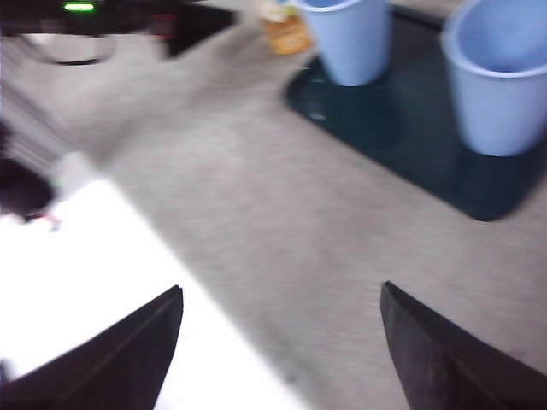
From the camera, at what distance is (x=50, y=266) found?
45.9 centimetres

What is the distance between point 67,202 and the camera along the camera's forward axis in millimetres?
499

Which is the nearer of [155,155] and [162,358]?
[162,358]

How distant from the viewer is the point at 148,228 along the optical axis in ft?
1.414

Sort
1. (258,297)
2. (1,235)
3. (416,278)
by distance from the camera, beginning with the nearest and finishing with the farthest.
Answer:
(416,278), (258,297), (1,235)

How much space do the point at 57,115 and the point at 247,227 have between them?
0.412 meters

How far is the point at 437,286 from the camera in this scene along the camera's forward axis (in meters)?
0.297

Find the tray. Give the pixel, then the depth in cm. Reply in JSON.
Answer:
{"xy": [402, 127], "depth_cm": 36.5}

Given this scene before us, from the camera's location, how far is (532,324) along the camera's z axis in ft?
0.869

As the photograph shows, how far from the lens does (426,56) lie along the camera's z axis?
390mm

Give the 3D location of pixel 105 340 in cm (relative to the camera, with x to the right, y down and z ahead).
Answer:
(-3.9, 3.1, 8.7)

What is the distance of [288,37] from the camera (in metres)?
0.447

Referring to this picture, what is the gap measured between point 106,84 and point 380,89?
419 millimetres

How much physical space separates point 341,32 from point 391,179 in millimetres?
136

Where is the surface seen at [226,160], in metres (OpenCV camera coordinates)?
(-0.061, -0.049, 0.433)

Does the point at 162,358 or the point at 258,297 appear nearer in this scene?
the point at 162,358

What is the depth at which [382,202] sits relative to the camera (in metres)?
0.343
